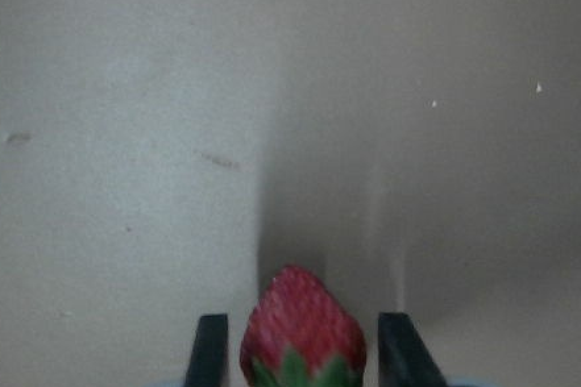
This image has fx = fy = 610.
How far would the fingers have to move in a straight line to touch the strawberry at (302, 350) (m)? 0.023 m.
